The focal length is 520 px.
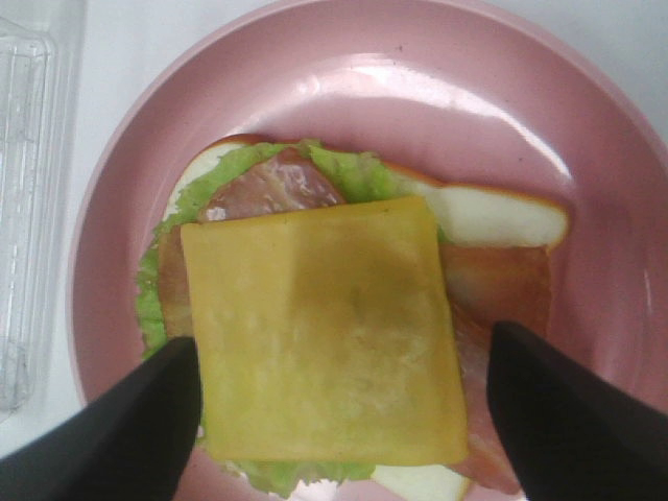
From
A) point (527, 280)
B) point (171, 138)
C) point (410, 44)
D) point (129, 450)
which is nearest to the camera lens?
point (129, 450)

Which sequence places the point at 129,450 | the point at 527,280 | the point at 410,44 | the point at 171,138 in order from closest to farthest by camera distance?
1. the point at 129,450
2. the point at 527,280
3. the point at 410,44
4. the point at 171,138

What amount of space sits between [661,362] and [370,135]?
0.11 metres

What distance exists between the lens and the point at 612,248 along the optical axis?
0.16 metres

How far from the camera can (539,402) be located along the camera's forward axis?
94mm

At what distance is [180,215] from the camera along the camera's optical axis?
18.4 centimetres

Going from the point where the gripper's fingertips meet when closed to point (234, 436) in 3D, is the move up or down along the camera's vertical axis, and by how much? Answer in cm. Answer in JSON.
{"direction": "down", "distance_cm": 3.6}

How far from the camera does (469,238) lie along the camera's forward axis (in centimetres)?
15.6

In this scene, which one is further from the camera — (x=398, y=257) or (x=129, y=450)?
(x=398, y=257)

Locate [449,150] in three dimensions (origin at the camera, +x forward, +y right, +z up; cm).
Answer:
(17.6, 3.9, 2.7)

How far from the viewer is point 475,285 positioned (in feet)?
0.49

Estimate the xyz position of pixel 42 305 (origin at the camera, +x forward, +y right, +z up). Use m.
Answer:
(0.236, -0.131, -0.033)

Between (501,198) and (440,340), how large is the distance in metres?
0.05

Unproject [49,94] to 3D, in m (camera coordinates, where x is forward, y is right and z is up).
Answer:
(0.229, -0.124, 0.060)

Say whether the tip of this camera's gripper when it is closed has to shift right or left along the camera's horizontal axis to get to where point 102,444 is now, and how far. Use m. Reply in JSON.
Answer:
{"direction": "left", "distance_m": 0.033}

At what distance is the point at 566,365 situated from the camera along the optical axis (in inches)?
3.80

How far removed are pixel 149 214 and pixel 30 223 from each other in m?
0.07

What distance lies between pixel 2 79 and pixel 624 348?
26.8 cm

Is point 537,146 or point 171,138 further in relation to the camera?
point 171,138

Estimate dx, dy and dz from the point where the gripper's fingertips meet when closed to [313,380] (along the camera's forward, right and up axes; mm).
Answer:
(38, -6, -14)

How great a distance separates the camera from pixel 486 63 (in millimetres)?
160

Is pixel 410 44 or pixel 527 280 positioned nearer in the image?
pixel 527 280

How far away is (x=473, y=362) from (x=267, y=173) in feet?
0.27

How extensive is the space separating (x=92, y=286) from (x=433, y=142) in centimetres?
13.4

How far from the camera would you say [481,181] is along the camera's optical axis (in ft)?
0.57

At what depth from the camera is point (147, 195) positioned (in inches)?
7.81

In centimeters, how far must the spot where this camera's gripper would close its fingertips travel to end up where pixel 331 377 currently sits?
3.9
